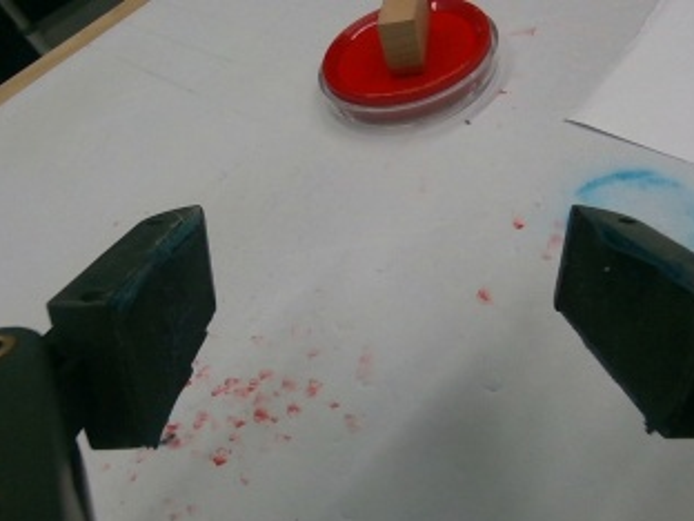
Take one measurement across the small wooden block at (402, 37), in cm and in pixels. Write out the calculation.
Actual span ≈ 1.9 cm
Opposite edges: (379, 37), (425, 37)
Span in pixels = 425 - 379 = 46 px
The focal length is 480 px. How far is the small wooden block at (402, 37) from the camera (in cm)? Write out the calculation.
Distance from the camera = focal length · actual span / span in pixels = 480 · 1.9 / 46 = 19.8 cm
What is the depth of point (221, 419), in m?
0.15
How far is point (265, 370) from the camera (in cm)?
15.5
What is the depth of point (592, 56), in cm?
19.8
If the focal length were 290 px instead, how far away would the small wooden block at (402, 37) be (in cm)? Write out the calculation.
Distance from the camera = focal length · actual span / span in pixels = 290 · 1.9 / 46 = 12.0 cm
